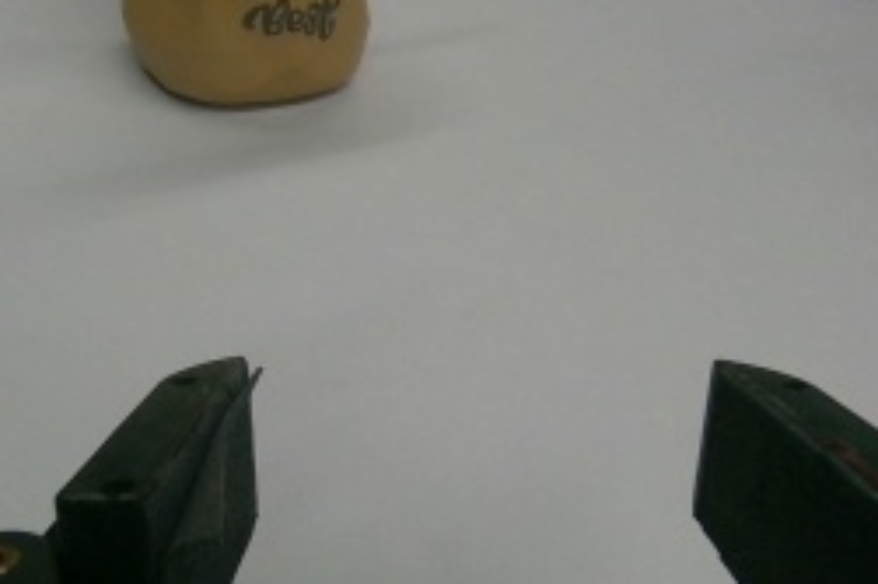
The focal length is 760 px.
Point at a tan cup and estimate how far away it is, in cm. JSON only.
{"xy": [250, 26], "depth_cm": 23.9}
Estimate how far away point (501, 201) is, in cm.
25.9
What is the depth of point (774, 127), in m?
0.346
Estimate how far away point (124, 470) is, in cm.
7.2
